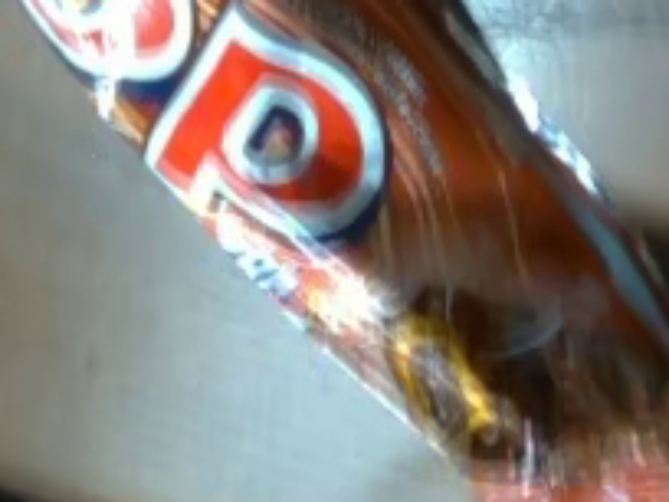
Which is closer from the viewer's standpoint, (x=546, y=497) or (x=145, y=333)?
(x=546, y=497)

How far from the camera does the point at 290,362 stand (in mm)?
206

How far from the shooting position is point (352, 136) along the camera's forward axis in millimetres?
134

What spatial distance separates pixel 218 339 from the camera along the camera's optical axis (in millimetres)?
208

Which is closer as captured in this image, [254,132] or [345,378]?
[254,132]

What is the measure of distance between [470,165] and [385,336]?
0.088 feet

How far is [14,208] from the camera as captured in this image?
19.9cm

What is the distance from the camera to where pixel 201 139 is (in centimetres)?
13.6

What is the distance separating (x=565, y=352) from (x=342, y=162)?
4.2cm

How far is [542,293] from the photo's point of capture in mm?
147

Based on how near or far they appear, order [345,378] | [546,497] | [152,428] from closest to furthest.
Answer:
1. [546,497]
2. [345,378]
3. [152,428]

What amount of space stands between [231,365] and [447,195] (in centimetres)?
8.5

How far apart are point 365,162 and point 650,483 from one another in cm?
6.4

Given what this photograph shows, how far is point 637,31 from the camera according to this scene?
0.139m

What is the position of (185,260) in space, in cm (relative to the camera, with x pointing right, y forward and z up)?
(-2.8, 19.5, -0.2)

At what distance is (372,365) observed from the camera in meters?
0.153

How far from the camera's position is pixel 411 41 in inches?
5.26

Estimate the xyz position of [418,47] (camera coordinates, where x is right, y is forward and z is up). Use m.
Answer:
(0.010, 0.134, 0.026)

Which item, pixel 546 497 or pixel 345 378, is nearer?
pixel 546 497

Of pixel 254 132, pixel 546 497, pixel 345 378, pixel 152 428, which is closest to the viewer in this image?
pixel 254 132

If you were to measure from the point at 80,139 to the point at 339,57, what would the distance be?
69 millimetres

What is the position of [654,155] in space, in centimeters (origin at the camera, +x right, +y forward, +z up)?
(4.5, 15.1, 1.3)

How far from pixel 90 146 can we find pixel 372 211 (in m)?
0.065
